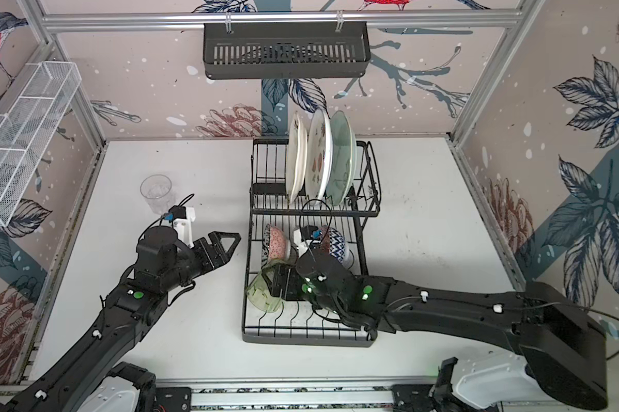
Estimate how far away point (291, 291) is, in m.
0.717
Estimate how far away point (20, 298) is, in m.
0.880
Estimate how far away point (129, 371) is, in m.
0.668
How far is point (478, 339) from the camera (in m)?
0.490
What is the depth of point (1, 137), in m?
0.773
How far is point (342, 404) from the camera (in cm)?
76.2
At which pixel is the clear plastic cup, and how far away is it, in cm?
(158, 190), 106.7 cm
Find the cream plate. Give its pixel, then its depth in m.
(296, 157), 0.694 m
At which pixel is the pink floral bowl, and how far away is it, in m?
(278, 239), 0.867 m
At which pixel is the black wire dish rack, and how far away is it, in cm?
(319, 195), 71.7 cm
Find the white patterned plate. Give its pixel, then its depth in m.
(321, 176), 0.690 m
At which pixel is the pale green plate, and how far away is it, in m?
(344, 173), 0.706 m
